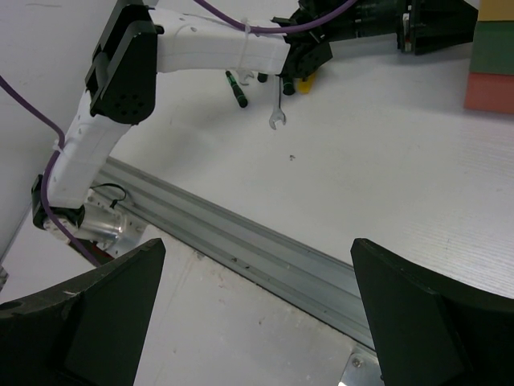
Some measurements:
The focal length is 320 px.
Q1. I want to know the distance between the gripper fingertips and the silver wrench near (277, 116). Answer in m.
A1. about 0.412 m

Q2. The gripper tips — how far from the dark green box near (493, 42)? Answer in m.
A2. about 0.301 m

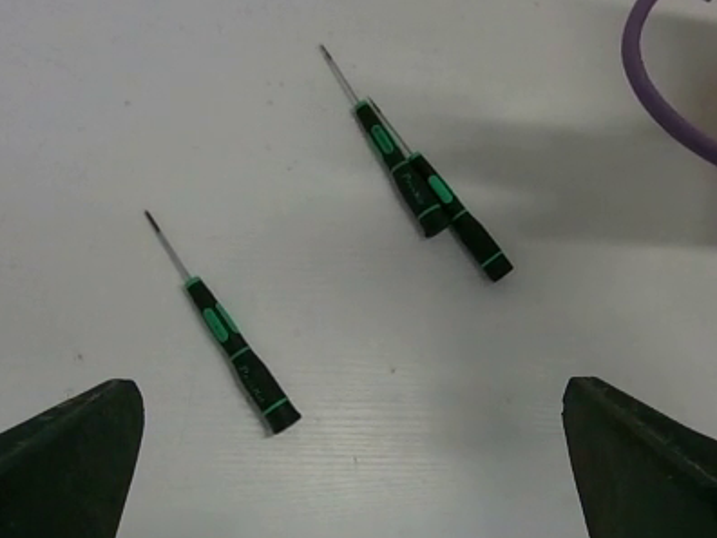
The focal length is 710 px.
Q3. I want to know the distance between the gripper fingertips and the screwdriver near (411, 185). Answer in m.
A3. about 0.305 m

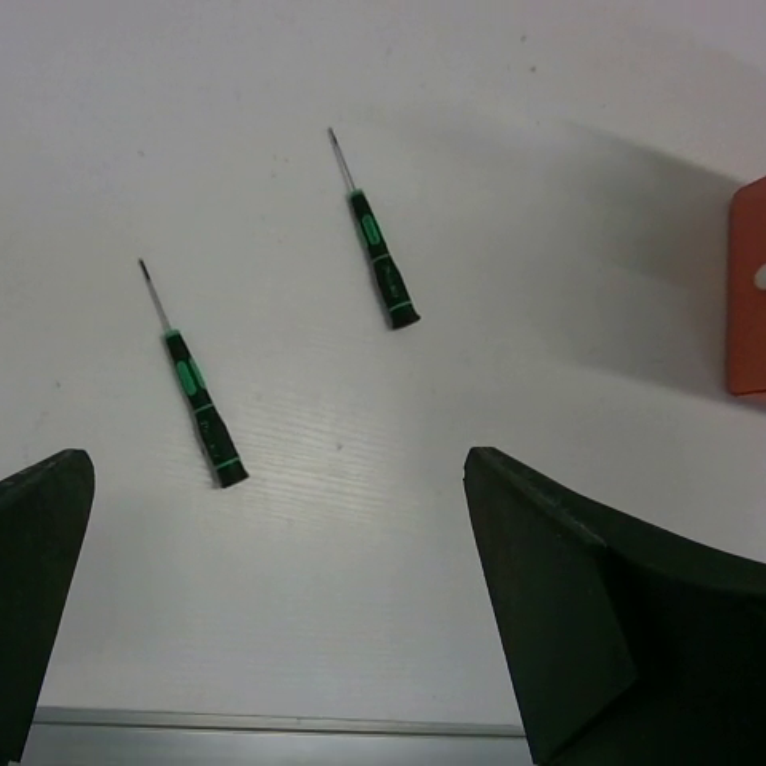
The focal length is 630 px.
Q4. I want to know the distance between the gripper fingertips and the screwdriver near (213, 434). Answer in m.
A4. about 0.207 m

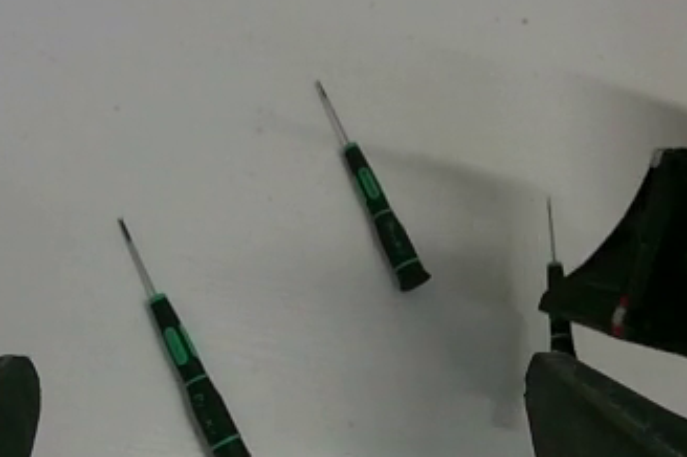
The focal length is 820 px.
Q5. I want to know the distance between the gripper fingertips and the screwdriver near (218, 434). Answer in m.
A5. about 0.261 m

